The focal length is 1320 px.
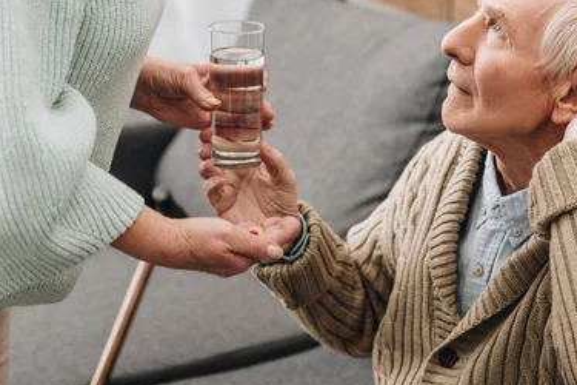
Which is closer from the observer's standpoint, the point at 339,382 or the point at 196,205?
the point at 339,382

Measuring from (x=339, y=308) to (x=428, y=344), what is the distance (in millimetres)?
155

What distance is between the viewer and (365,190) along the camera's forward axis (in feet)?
7.89

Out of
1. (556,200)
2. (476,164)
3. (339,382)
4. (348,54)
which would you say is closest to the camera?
(556,200)

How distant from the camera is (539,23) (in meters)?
1.51

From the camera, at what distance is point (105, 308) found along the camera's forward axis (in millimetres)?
2489

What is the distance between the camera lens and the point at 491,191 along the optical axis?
163 centimetres

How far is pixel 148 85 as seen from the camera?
5.71ft

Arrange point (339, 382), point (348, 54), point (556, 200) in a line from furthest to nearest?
point (348, 54) > point (339, 382) > point (556, 200)

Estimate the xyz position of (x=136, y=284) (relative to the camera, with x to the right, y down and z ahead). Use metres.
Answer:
(-0.25, 0.15, 2.21)

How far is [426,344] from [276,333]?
770 millimetres

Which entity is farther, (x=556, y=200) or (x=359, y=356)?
(x=359, y=356)

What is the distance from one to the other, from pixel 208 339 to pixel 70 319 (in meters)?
0.27

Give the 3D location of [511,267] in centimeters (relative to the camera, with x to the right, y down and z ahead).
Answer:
(26, 9, 151)

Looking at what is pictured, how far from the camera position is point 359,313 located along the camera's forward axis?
178 centimetres

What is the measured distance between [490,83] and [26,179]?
0.57 m

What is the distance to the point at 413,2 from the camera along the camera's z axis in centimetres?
312

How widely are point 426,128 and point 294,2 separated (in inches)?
26.9

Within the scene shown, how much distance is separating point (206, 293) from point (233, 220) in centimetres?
88

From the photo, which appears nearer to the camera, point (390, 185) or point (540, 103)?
point (540, 103)

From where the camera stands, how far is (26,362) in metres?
2.28

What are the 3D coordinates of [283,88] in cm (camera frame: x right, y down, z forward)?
(-1, -22, 274)

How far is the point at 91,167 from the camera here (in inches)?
52.8
